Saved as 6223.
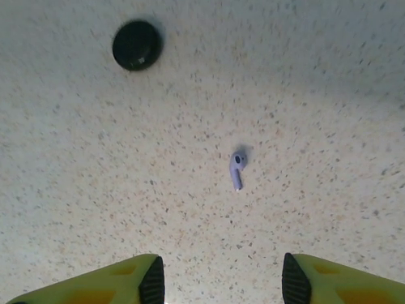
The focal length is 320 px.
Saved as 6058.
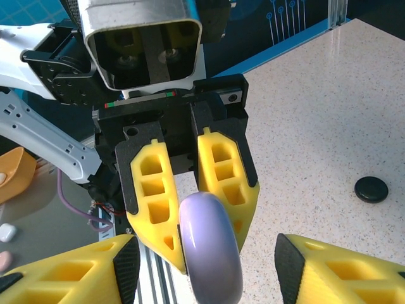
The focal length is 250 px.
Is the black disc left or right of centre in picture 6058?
right
